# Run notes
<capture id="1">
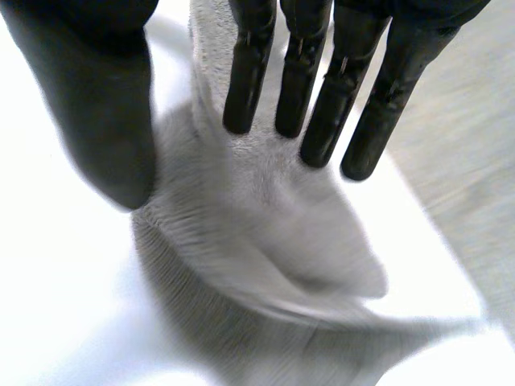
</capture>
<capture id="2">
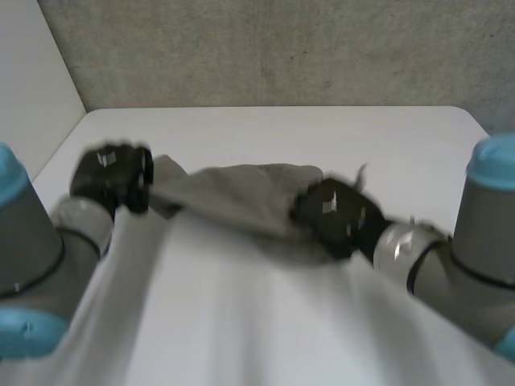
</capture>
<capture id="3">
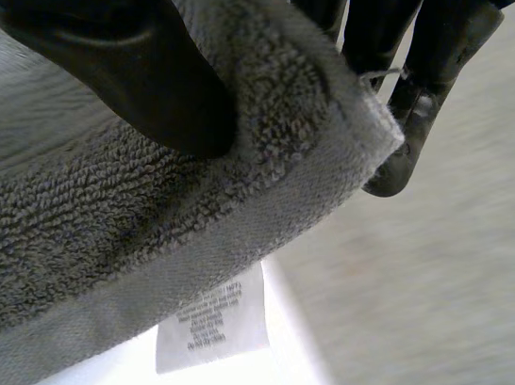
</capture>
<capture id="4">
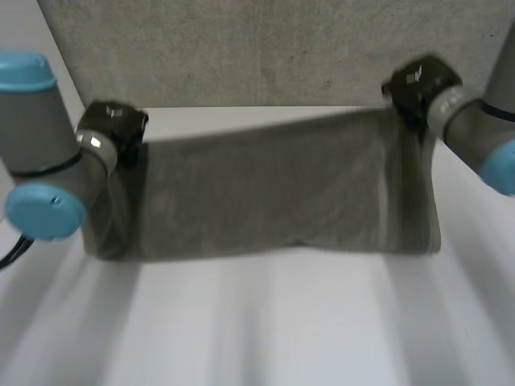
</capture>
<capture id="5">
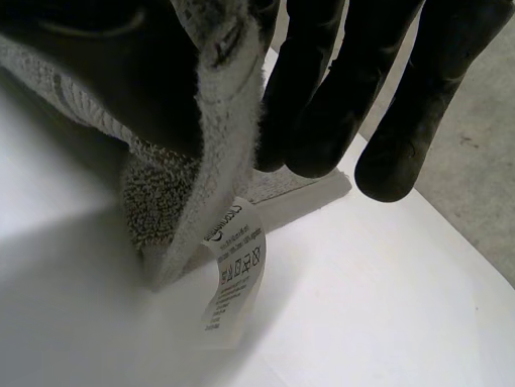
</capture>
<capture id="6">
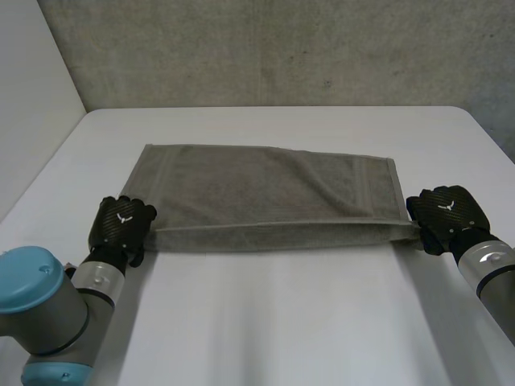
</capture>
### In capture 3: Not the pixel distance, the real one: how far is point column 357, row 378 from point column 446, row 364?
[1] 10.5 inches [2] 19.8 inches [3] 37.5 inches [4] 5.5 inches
4

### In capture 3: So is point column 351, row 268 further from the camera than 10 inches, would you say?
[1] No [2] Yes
2

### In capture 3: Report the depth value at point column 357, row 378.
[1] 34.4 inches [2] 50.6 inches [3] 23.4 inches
3

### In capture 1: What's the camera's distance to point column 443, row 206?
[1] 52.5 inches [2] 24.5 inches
2

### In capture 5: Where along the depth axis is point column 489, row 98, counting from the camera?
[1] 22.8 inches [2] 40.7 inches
1

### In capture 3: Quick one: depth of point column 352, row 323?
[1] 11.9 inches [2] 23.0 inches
2

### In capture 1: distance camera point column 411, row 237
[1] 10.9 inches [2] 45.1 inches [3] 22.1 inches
3

